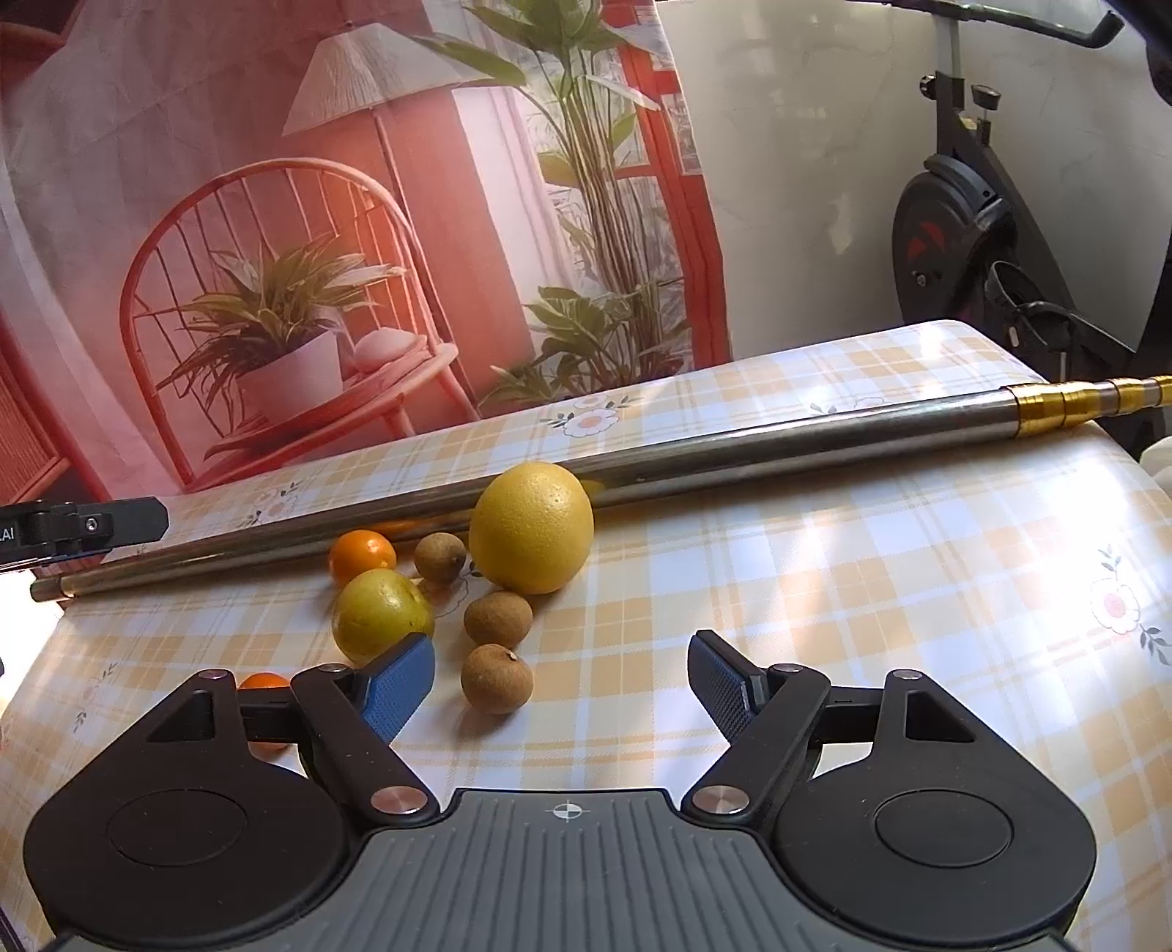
the big yellow fruit at pixel <531, 530> width across ... 5.3 cm.
line length the small orange at pixel <360, 550> to the big yellow fruit at pixel <531, 530> ... 10.7 cm.
